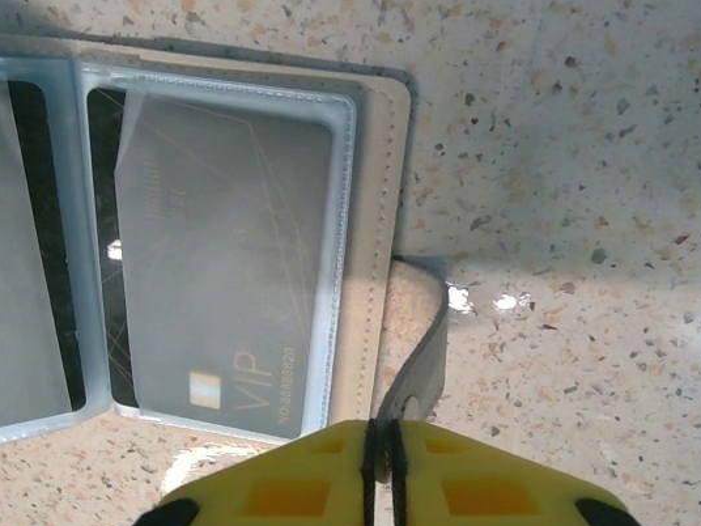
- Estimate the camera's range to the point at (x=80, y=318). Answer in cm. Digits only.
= 13.9
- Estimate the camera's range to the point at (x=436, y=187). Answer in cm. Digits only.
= 11.5
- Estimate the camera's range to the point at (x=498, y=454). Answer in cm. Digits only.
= 7.5
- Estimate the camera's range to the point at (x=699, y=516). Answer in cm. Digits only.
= 14.3
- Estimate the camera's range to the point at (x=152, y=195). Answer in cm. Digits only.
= 12.7
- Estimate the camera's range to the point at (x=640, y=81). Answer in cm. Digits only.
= 9.9
